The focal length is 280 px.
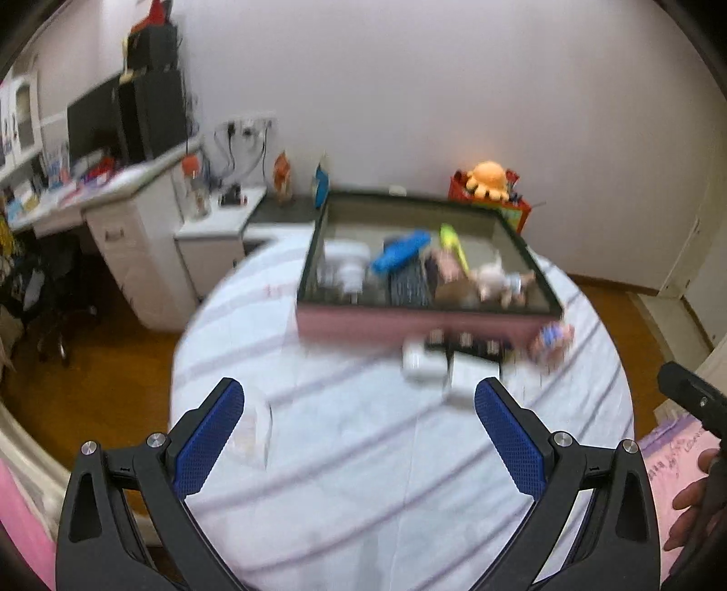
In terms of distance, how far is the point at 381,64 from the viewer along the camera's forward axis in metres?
0.802

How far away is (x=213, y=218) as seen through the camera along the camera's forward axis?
3.201 ft

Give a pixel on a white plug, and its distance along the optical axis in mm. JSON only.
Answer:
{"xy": [348, 268], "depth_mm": 292}

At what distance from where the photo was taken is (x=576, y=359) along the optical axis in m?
0.263

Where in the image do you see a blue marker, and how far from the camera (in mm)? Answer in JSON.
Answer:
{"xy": [400, 256], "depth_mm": 323}

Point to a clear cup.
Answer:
(252,432)

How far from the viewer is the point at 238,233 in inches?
36.68

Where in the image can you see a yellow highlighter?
[455,243]

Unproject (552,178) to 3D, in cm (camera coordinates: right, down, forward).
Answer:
(100.2, -61.5, 107.6)

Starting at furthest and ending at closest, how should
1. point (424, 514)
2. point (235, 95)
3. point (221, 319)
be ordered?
point (235, 95) > point (221, 319) > point (424, 514)

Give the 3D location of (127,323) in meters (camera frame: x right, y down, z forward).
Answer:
(-1.214, 0.130, 1.112)

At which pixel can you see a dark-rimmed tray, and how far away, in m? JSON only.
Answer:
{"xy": [427, 314], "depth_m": 0.244}

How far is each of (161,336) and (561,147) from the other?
215.1 centimetres

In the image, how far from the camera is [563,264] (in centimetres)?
146.1

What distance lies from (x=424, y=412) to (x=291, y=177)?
3.887 ft

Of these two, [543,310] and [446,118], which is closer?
[543,310]

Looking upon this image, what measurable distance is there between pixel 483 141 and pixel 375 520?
1324 mm

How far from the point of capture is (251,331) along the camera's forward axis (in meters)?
0.275

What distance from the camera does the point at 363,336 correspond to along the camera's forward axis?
0.265 m

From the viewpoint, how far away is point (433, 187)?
118.1 centimetres

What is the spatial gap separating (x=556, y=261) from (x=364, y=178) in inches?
51.20

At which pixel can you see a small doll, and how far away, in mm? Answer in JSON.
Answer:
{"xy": [495, 280], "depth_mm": 301}

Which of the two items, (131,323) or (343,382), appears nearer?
(343,382)
